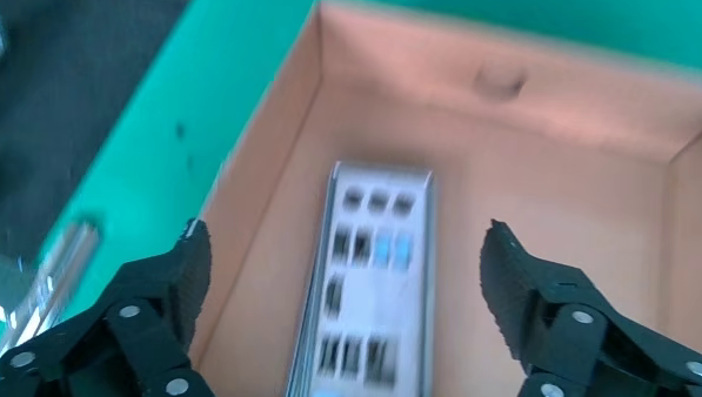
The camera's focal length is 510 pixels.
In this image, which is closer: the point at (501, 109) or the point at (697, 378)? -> The point at (697, 378)
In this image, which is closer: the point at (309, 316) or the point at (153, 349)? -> The point at (153, 349)
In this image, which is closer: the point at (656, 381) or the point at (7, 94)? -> The point at (656, 381)
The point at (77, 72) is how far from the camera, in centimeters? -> Approximately 37.8 cm
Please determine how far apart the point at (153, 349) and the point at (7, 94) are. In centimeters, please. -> Approximately 36.1 cm
